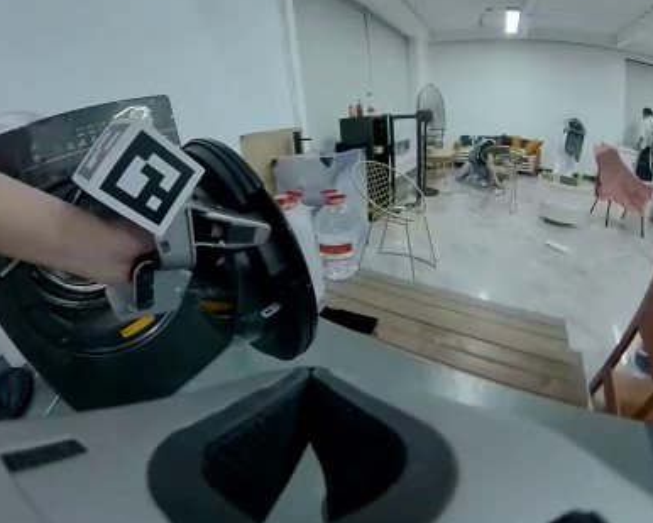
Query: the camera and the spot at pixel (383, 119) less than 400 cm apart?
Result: Yes
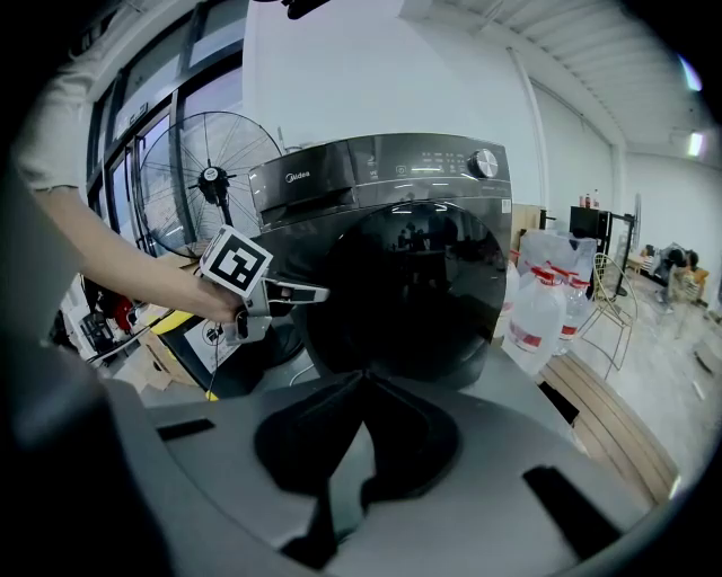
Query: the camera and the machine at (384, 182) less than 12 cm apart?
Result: No
